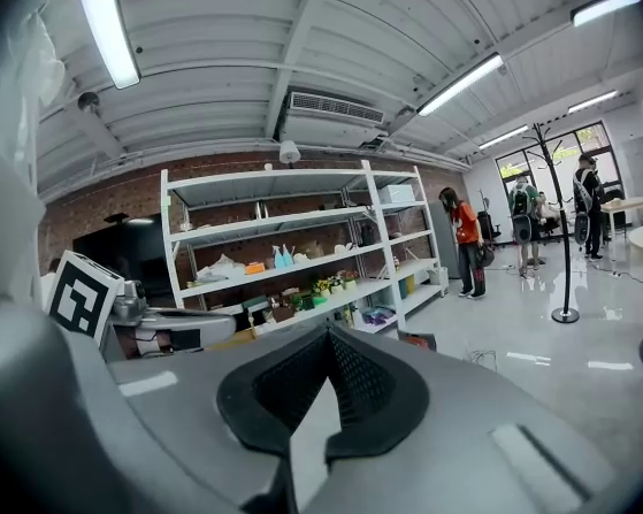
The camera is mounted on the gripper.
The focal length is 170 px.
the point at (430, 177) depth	350.0 cm
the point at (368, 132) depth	205.6 cm
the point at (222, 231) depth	121.0 cm
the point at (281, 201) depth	206.0 cm
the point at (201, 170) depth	173.7 cm
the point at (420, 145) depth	316.0 cm
